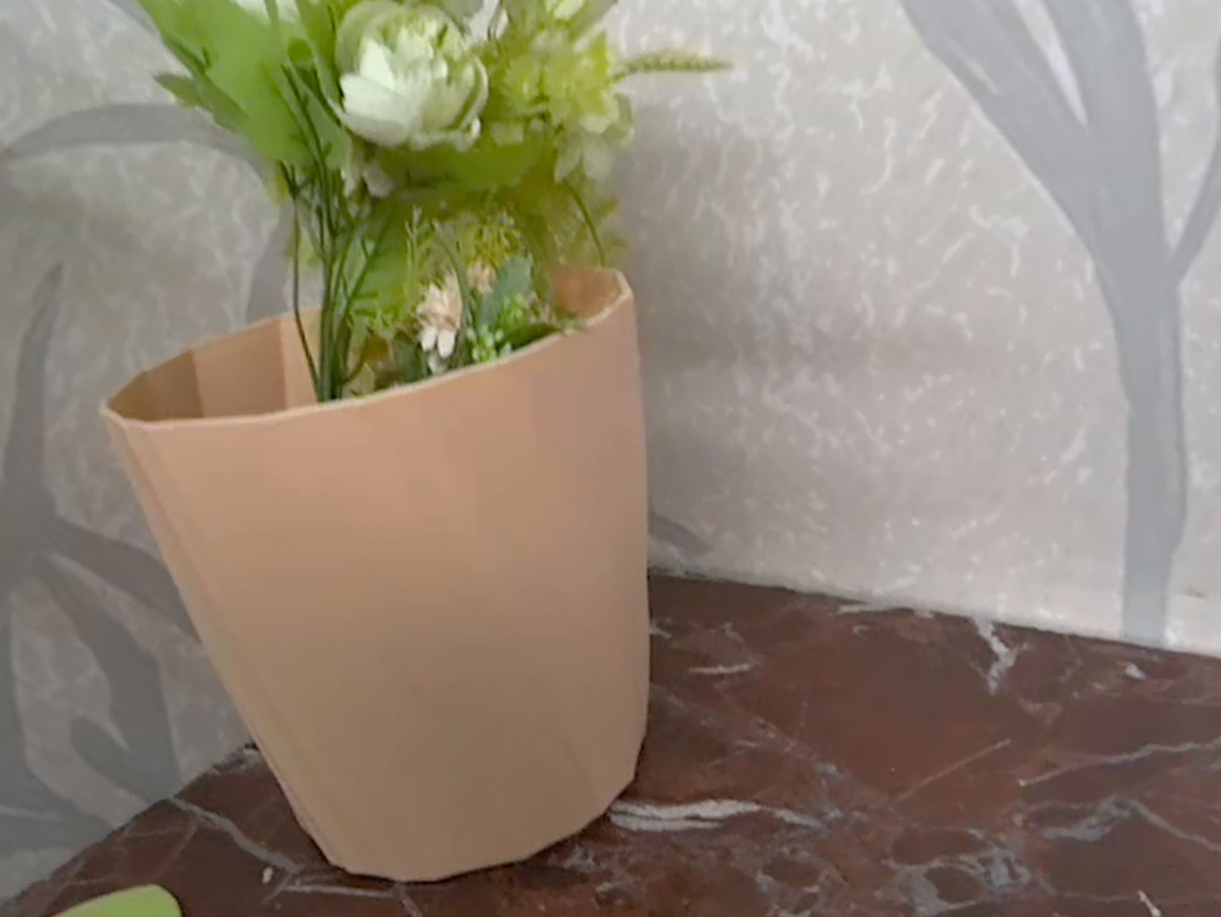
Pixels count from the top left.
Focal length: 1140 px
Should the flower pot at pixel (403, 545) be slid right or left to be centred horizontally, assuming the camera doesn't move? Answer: Right.
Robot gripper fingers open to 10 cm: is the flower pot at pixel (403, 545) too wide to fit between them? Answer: Yes.
